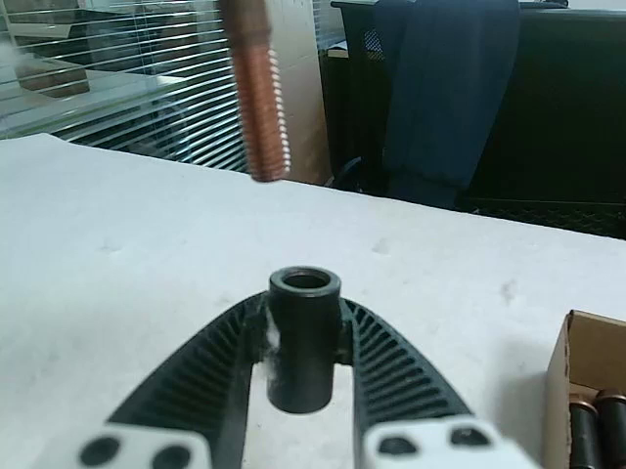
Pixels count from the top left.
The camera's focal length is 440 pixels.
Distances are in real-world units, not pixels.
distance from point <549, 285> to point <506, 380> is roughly 0.118 m
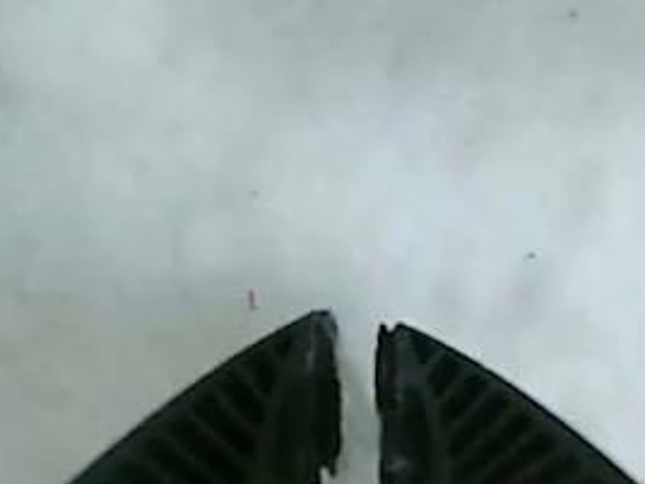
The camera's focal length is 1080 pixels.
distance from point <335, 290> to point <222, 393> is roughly 0.040 m
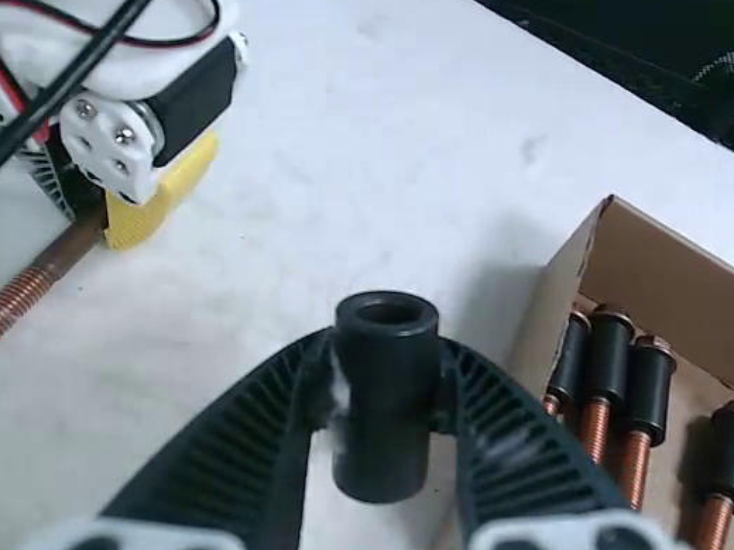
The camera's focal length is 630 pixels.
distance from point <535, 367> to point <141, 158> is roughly 0.132 m
